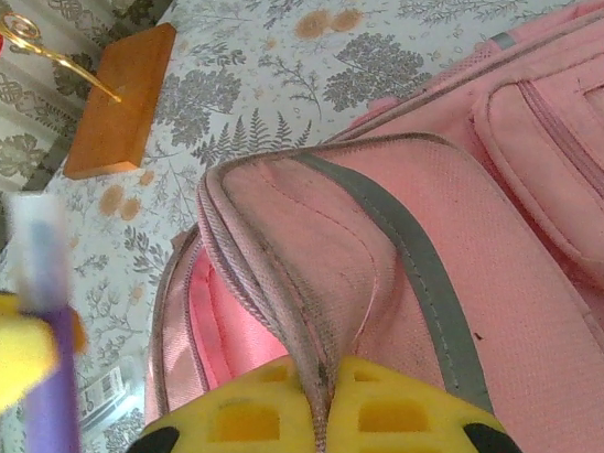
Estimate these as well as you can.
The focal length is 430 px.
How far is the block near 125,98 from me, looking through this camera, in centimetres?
54.5 centimetres
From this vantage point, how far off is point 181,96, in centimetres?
52.0 centimetres
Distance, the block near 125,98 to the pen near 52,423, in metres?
0.490 metres
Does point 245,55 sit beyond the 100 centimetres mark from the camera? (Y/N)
N
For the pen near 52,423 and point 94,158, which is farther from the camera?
Point 94,158
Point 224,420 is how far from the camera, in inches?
2.8 inches
